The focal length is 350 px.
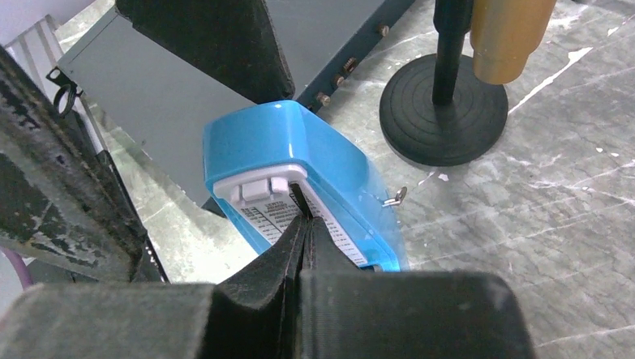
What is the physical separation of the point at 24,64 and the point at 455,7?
57.3 centimetres

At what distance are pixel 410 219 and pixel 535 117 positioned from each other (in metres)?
0.139

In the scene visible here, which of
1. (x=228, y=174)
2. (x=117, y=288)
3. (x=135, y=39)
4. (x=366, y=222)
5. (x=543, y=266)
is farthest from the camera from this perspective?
(x=135, y=39)

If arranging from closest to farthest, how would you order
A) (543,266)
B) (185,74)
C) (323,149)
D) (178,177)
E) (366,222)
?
(323,149) < (366,222) < (543,266) < (178,177) < (185,74)

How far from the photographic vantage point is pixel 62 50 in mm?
488

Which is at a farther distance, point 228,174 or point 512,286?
point 512,286

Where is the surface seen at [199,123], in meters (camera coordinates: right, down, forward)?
(-0.109, -0.052, 0.328)

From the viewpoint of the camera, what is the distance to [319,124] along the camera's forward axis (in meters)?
0.144

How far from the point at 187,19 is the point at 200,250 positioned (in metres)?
0.248

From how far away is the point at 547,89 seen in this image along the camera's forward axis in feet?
0.991

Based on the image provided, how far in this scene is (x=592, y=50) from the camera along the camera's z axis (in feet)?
0.995

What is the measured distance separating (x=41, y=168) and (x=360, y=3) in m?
0.333

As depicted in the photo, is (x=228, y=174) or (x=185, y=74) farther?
(x=185, y=74)

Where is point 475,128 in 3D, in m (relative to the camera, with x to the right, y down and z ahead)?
(0.132, -0.043, 0.291)

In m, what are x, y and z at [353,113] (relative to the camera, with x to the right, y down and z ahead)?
(0.035, -0.065, 0.341)

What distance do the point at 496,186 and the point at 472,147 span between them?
0.037 metres

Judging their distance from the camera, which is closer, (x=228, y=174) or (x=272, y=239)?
(x=228, y=174)

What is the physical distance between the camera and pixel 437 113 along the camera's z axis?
30.0 cm

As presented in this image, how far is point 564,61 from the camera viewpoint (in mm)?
307

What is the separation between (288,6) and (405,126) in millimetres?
171

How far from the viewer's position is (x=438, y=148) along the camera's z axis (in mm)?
294

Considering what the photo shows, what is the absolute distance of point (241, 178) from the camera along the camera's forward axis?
0.118m

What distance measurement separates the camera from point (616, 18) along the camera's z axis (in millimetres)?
308
